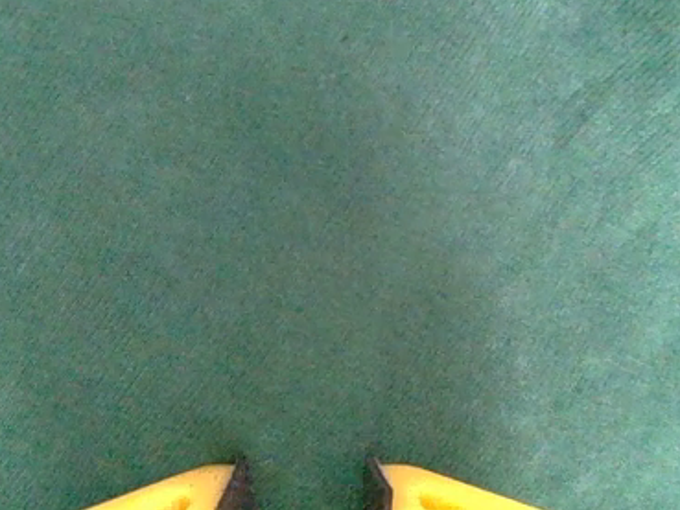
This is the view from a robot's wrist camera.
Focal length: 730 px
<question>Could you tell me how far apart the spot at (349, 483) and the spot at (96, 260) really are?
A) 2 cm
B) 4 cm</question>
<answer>B</answer>
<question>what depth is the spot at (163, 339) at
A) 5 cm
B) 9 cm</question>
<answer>B</answer>
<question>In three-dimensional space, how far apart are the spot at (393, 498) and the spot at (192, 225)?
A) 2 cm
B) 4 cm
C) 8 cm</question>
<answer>B</answer>
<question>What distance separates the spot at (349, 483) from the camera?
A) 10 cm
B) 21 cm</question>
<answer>A</answer>
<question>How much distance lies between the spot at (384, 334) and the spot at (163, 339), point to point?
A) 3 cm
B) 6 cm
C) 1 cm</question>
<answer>A</answer>
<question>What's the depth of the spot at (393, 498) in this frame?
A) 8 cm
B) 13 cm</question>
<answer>A</answer>
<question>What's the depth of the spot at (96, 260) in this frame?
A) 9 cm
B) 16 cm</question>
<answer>A</answer>
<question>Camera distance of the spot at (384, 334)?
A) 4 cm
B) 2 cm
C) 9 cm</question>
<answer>C</answer>
